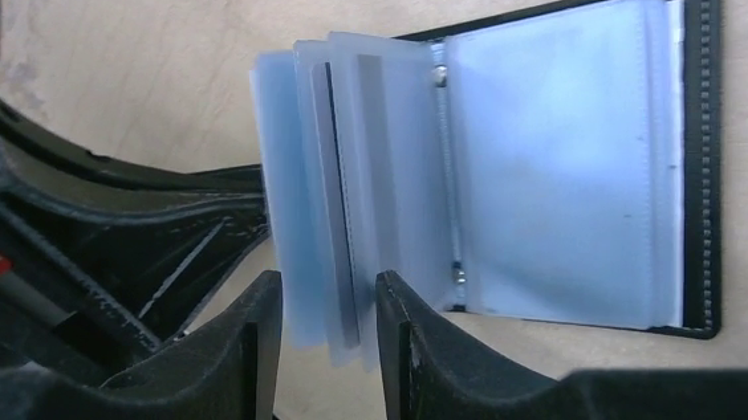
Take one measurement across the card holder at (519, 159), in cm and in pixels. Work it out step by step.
Physical span ≈ 12.6 cm
Opposite edges: (267, 190), (718, 151)
Span in the image = √((718 − 267)² + (190 − 151)²) = 453 px
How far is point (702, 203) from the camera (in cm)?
14.3
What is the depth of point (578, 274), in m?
0.16
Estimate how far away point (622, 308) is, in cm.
15.6
